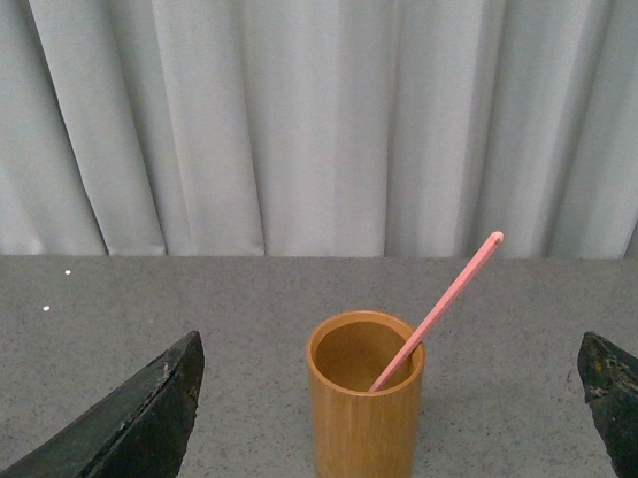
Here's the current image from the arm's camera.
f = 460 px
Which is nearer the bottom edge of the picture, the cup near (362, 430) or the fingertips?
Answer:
the cup near (362, 430)
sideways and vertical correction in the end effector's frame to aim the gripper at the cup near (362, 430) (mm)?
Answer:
right: 3 millimeters, then down: 181 millimeters
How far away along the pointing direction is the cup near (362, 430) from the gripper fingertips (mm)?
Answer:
about 117 millimeters
